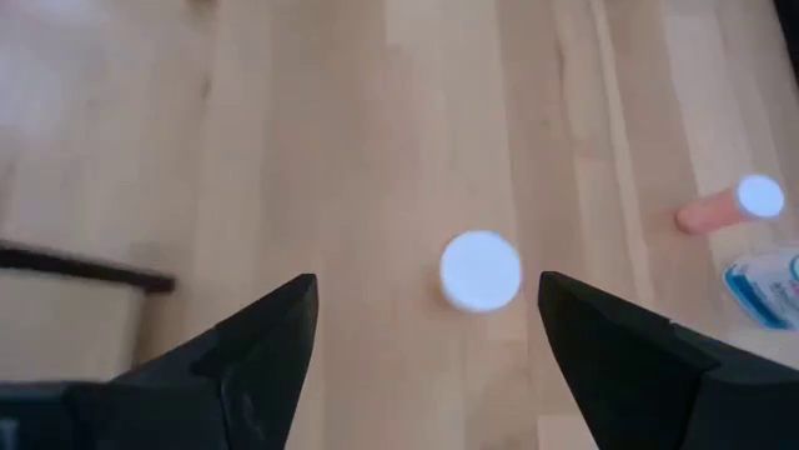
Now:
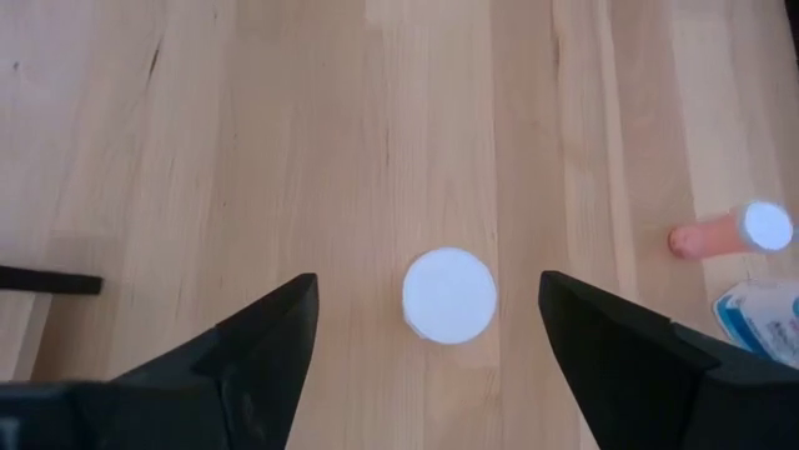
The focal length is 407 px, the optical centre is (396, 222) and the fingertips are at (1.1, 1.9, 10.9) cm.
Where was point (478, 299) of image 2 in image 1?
[505, 274]
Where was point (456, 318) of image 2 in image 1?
[486, 293]
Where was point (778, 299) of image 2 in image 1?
[778, 262]
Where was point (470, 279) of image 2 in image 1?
[497, 256]
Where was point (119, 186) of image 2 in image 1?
[183, 197]
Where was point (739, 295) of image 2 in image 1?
[744, 263]
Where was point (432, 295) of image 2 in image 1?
[467, 271]
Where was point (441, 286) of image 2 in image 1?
[474, 263]
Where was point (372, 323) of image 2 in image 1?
[413, 303]
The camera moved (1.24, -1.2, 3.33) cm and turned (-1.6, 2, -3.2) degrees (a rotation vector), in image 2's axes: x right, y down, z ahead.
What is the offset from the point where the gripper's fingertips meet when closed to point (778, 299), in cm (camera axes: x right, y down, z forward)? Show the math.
Match in image 1: (778, 262)
Lens distortion: small
Without the rotation = (778, 262) rotated by (1.6, -2, 3.2) degrees = (749, 270)
Disparity in x = 749 − 778 = -29 px
Pixels from centre = 749 − 396 = 353 px
Depth = (focal length × move right − pixels from centre × move ahead) / disparity = (407 × 1.24 − 353 × 3.33) / (-29) = (504.68 − 1175.49) / (-29) = -670.81 / (-29) = 23.1 cm
Right of the camera ≈ 22.0 cm
Down from the camera ≈ 4.5 cm
Offset = (right, down, depth) − fingertips = (22.0, 4.5, 23.1) − (1.1, 1.9, 10.9) = (20.9, 2.6, 12.2) cm
Would the fingertips close on that exact spot? no
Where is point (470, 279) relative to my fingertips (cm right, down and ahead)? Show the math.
Match in image 1: (497, 256)
Lens distortion: small
Without the rotation = (497, 256) rotated by (1.6, -2, 3.2) degrees = (480, 249)
Disparity in y = 249 − 279 = -30 px
Pixels from centre = 249 − 222 = 27 px
Depth = (focal length × move down − pixels from centre × move ahead) / disparity = (407 × (-1.2) − 27 × 3.33) / (-30) = (-488.4 − 89.91) / (-30) = -578.31 / (-30) = 19.3 cm
Right of the camera = (x − centre x) × depth / focal length = (470 − 396) × 19.3 / 407 = 3.5 cm
Down from the camera = (y − centre y) × depth / focal length = (279 − 222) × 19.3 / 407 = 2.7 cm
Offset = (right, down, depth) − fingertips = (3.5, 2.7, 19.3) − (1.1, 1.9, 10.9) = (2.4, 0.8, 8.4) cm
Would the fingertips close on that exact spot? no
